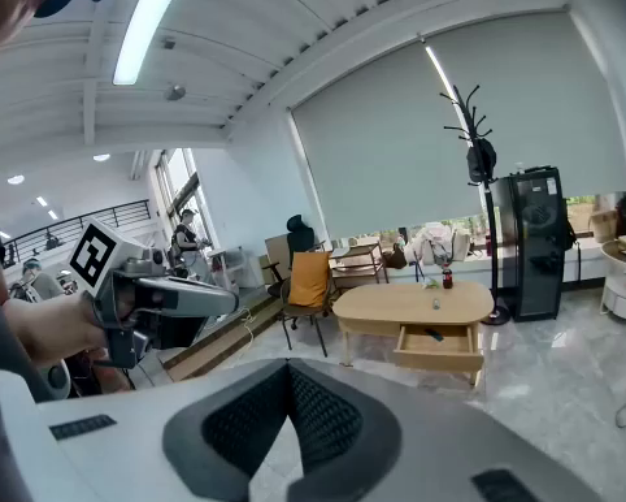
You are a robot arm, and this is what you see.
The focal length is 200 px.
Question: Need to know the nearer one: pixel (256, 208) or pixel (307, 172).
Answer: Pixel (307, 172).

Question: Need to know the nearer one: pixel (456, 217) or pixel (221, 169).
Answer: Pixel (456, 217).

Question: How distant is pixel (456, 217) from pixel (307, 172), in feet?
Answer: 5.8ft.

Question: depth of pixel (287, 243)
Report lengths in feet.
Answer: 8.5ft.

